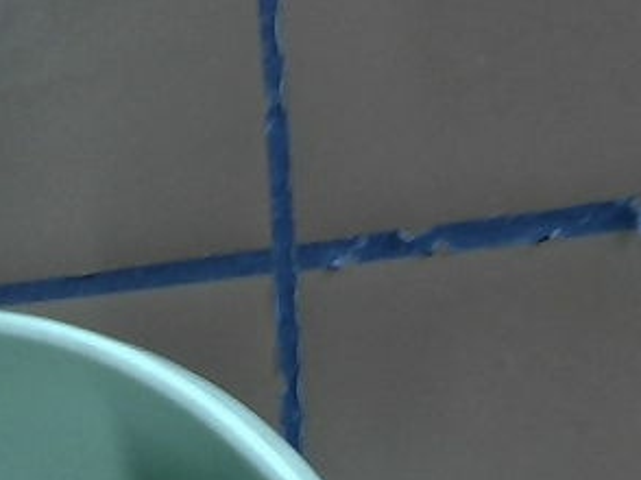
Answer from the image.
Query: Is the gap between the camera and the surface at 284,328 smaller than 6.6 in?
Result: no
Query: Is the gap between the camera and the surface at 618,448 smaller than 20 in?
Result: yes
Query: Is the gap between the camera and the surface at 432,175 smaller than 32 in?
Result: yes
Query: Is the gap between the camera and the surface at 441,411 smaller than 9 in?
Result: no
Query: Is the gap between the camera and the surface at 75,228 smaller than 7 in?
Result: no
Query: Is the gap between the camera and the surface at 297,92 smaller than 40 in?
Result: yes
